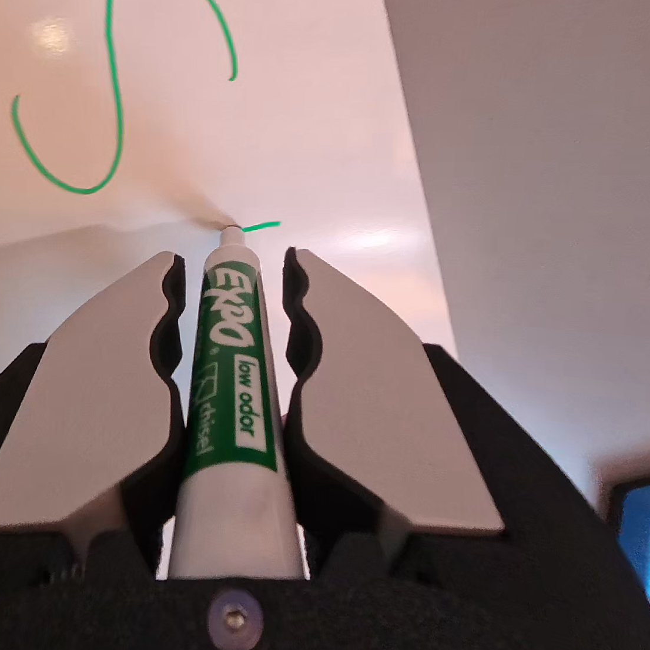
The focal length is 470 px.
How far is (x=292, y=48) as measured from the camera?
148mm

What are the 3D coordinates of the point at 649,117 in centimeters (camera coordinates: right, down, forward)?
(12.4, -8.5, 21.2)

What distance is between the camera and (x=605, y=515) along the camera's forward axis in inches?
10.78

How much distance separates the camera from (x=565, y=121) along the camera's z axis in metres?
0.20

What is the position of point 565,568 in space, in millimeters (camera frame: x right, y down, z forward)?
(28, 29, 67)

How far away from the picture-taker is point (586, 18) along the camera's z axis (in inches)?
7.40

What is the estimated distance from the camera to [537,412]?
0.775 ft

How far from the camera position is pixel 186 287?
0.16 metres

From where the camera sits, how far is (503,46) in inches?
7.02

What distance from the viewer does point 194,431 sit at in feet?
0.25

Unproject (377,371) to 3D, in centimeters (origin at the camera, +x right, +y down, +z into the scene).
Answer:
(0.8, 0.8, 9.1)

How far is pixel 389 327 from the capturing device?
0.10 metres
